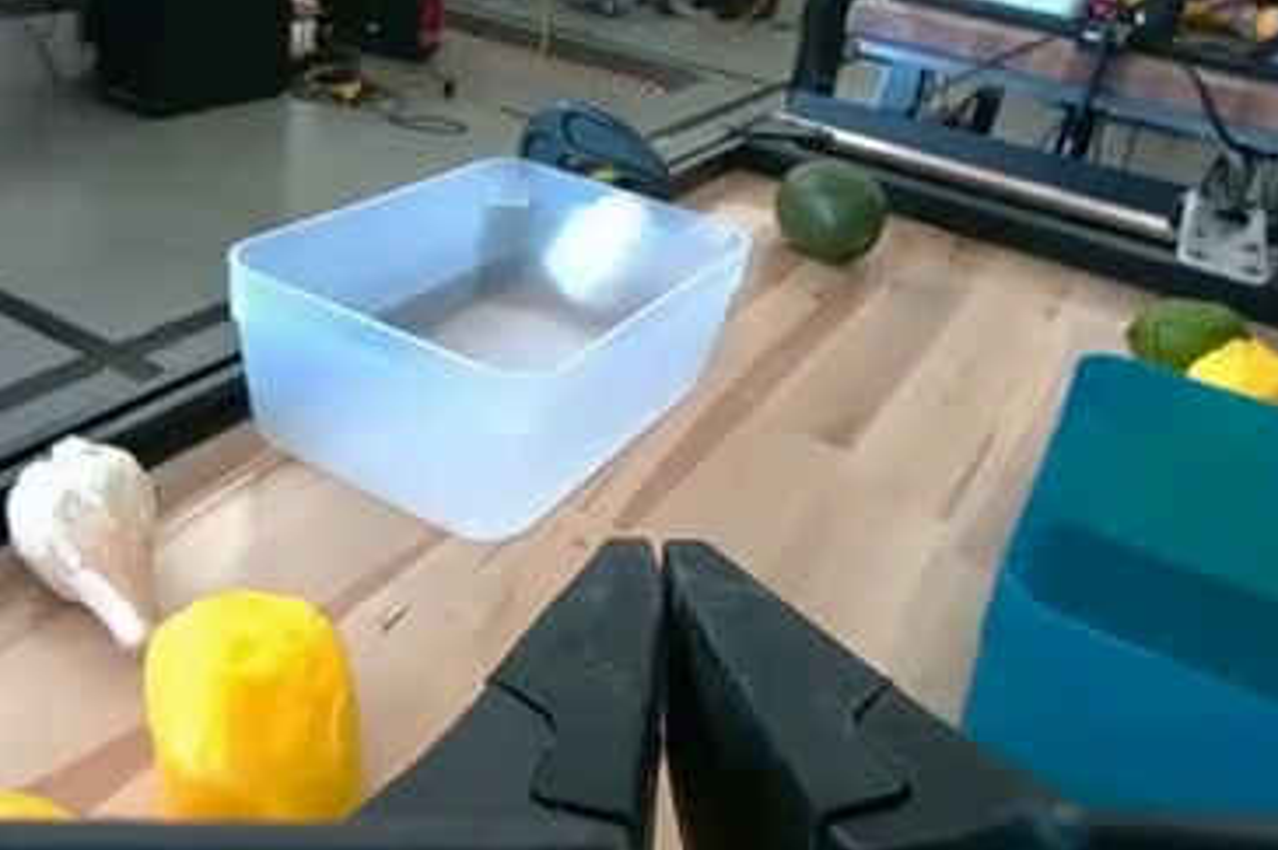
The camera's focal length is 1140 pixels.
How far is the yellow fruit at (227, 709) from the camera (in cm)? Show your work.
Real size ≈ 4.3 cm
Edges: (147, 717), (352, 699)
Size in the image = √((352 - 147)² + (717 - 699)²) = 206 px
Distance from the camera = focal length × real size / size in the image = 1140 × 4.3 / 206 = 23.8 cm
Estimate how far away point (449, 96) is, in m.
4.227
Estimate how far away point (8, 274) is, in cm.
247.9
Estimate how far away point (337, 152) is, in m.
3.511
